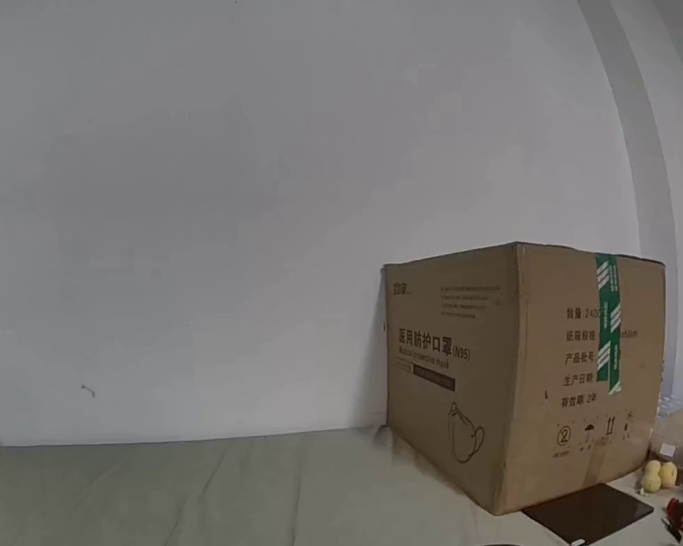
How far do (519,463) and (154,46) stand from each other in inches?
58.17

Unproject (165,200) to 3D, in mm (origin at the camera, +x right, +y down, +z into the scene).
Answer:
(-490, -225, 1058)

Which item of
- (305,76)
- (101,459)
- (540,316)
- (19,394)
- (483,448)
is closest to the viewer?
(540,316)

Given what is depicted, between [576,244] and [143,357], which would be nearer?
[143,357]

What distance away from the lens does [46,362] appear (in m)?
0.912

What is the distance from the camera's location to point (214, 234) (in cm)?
109.3

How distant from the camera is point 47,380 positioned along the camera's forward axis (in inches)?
35.71

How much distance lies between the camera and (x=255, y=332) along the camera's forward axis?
1107mm

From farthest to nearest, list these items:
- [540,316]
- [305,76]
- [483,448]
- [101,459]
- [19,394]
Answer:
[305,76] → [19,394] → [101,459] → [483,448] → [540,316]

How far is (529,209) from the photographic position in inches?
56.17

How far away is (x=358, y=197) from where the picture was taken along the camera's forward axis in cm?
122.6

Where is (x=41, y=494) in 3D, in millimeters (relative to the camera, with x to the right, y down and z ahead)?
(-630, 461, 575)

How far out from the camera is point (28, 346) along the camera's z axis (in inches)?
35.32

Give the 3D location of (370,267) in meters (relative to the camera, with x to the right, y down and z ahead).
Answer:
(0.090, -0.018, 1.223)

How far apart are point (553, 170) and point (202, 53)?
133.9cm

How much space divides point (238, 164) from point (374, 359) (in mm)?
714

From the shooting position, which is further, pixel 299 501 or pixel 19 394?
pixel 19 394

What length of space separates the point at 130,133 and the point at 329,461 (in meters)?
1.081

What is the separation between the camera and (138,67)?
1.060m

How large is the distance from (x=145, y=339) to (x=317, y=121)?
0.841m

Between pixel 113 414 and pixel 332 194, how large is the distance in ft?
3.063

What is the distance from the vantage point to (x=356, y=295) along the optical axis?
3.953ft

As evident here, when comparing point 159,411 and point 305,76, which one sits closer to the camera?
point 159,411
